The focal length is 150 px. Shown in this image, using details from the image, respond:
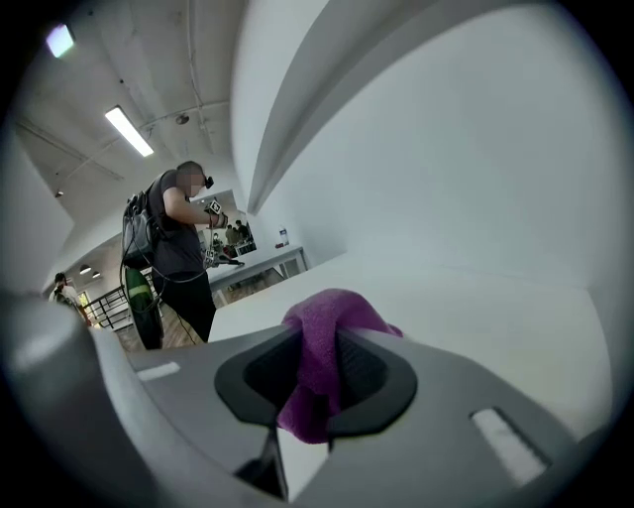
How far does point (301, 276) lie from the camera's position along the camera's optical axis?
56.5 centimetres

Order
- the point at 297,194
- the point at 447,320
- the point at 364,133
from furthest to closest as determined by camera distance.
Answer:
the point at 297,194, the point at 364,133, the point at 447,320

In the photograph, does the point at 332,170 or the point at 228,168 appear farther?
the point at 228,168

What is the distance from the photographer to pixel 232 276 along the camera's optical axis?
976 mm

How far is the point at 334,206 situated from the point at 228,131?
10.173 ft

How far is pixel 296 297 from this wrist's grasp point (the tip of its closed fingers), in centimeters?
33.1

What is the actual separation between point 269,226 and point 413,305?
201.1 cm

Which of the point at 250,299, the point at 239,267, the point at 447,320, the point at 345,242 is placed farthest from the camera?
the point at 239,267

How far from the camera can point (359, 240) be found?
0.589 m

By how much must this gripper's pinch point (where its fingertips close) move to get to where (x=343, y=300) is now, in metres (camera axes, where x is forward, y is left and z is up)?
(0.001, -0.025, 0.016)

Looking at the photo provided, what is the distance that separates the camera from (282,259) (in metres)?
1.150

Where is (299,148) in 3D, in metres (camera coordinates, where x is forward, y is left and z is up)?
(0.719, 0.109, 0.554)

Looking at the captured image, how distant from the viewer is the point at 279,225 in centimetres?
157.8

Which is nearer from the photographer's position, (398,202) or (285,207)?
(398,202)

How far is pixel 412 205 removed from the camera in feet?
1.150

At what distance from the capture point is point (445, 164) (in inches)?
9.41

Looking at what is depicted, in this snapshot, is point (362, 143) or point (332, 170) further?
point (332, 170)

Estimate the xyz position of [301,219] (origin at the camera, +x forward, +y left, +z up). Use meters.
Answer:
(1.019, 0.125, 0.211)

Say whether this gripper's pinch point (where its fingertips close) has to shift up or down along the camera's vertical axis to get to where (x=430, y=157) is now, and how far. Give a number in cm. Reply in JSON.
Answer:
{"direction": "up", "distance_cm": 26.4}

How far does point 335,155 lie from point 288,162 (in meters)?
0.494

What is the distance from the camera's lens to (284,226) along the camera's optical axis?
1.424 m

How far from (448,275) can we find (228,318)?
0.606m

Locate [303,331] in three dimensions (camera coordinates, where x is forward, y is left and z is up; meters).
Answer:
(0.095, 0.011, -0.056)

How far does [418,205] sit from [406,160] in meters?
0.121

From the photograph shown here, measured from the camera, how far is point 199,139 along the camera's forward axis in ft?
6.799

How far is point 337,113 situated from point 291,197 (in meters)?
0.682

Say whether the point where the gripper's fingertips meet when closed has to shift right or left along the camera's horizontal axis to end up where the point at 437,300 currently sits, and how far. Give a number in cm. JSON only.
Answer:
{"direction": "right", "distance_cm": 23.5}
